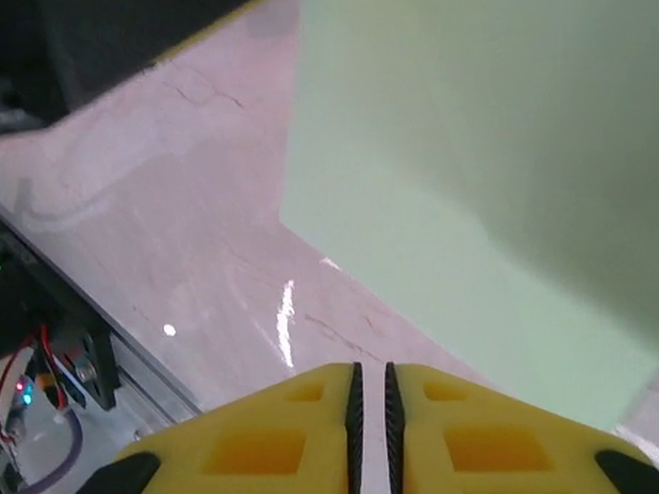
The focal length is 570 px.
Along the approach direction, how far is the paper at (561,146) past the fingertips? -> 2.4 cm
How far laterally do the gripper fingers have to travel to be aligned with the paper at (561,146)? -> right by 3.3 cm
